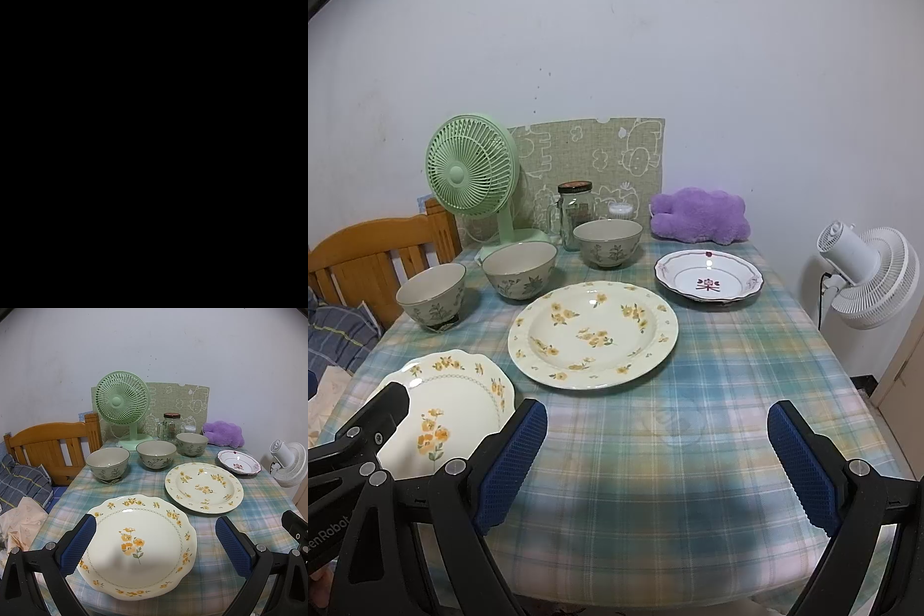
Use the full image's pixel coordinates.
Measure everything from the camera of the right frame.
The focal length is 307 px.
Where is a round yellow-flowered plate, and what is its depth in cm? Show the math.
Location: (593, 333)
Edge pixels: (506, 343), (678, 326)
Size in the image = √((678 − 506)² + (343 − 326)²) = 173 px
Physical size ≈ 20.5 cm
Distance = focal length × physical size ÷ size in the image = 307 × 20.5 ÷ 173 = 36.4 cm
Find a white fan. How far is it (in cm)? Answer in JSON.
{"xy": [866, 273], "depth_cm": 60.9}
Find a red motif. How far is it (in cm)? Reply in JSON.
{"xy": [708, 277], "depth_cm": 52.1}
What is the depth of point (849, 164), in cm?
63.9
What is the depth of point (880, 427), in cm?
103.0
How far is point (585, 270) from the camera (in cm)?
54.7
